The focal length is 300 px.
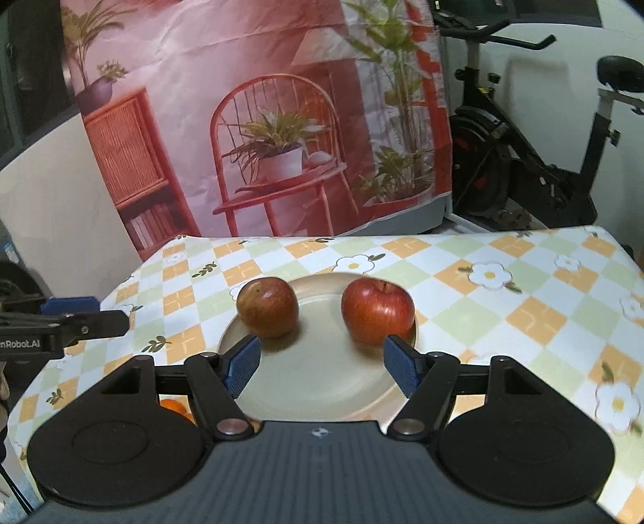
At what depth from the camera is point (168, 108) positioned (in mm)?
668

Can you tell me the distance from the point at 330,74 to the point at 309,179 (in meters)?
0.35

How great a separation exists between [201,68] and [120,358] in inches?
29.43

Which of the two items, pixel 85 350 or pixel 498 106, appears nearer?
pixel 85 350

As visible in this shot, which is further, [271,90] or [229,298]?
[271,90]

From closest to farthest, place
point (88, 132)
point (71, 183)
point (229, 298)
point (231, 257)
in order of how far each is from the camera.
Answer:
point (229, 298), point (231, 257), point (88, 132), point (71, 183)

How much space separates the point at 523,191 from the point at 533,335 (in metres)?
1.02

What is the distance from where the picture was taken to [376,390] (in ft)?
0.75

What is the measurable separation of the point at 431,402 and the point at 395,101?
109.4 cm

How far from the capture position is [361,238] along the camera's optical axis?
0.47 metres

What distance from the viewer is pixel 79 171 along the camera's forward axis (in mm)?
835

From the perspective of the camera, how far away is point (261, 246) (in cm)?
51.5

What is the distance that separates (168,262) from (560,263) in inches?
26.26

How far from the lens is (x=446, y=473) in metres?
0.04

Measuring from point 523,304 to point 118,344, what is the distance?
1.742 ft

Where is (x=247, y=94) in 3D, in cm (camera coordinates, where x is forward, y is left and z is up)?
(74.5, 20.8, 49.1)

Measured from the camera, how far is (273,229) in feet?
3.18

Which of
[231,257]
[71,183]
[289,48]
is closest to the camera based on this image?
[231,257]

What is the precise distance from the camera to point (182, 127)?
71.1cm

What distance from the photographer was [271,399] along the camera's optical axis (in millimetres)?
248

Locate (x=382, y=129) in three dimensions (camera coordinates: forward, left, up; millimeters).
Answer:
(966, -218, 477)

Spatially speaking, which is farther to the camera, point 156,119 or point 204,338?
point 156,119

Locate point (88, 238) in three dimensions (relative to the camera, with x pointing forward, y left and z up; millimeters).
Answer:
(954, 939, 113)
